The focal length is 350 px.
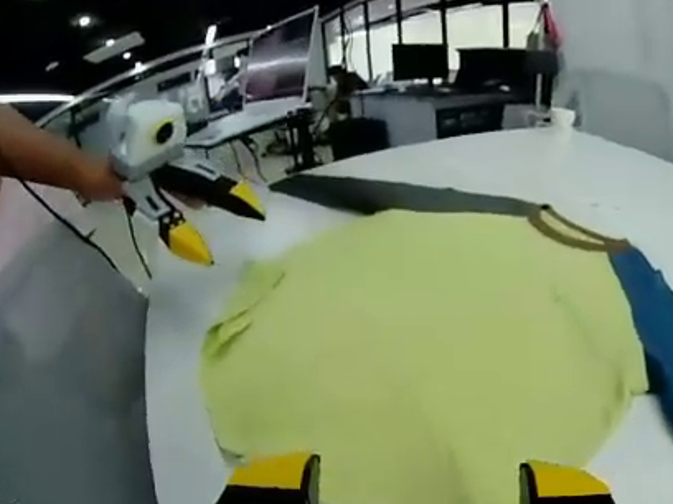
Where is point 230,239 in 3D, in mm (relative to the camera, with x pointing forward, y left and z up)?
(483, 152, 21)

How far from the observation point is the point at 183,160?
1.124 feet

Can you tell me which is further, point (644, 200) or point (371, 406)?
point (644, 200)

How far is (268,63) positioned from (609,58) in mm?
2287

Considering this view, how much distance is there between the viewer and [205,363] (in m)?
0.270

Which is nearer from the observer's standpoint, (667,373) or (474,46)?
(667,373)

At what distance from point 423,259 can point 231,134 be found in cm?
50.6

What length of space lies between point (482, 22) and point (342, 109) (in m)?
2.101

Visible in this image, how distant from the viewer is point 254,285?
0.355m

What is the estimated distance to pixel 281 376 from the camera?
241 mm

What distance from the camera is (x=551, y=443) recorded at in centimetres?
14.7

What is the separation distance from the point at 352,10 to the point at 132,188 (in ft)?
21.420

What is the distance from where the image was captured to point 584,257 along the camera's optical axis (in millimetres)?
290

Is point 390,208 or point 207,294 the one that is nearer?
point 207,294

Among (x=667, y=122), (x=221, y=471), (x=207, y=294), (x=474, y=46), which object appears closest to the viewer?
(x=221, y=471)

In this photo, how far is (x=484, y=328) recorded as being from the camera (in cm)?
24.0

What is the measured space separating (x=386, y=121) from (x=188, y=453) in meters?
2.663

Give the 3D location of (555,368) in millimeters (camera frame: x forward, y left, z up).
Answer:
(191, -145, -76)

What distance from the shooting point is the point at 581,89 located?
88.7 centimetres

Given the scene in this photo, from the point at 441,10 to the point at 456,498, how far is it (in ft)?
16.196

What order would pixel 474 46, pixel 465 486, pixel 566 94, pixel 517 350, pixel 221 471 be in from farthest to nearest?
1. pixel 474 46
2. pixel 566 94
3. pixel 517 350
4. pixel 221 471
5. pixel 465 486

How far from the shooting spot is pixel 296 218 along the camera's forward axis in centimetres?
50.0

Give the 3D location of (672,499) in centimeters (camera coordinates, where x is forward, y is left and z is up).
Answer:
(8.4, -17.7, -13.2)
